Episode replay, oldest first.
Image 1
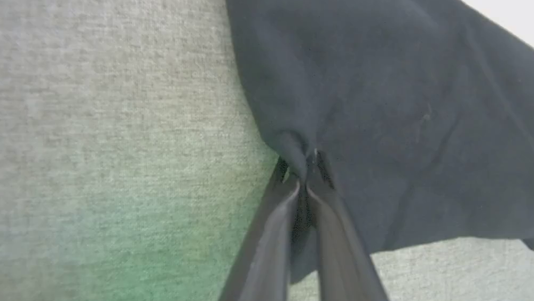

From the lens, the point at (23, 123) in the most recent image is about 8.2 centimetres away.
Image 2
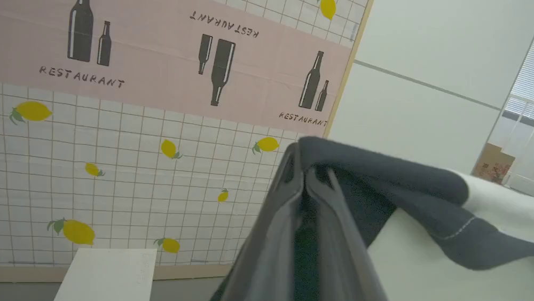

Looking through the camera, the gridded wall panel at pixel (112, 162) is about 74.8 centimetres away.
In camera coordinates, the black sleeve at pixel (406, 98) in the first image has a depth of 11.6 centimetres.
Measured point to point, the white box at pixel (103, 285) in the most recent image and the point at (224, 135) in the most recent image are 51.8 centimetres apart.
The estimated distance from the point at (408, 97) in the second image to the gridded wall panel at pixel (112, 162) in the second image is 118.0 centimetres.
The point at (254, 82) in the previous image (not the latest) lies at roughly 9.9 centimetres from the camera.
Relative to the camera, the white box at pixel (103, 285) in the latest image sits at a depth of 75.4 centimetres.
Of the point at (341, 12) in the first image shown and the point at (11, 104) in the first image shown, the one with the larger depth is the point at (341, 12) in the first image shown.
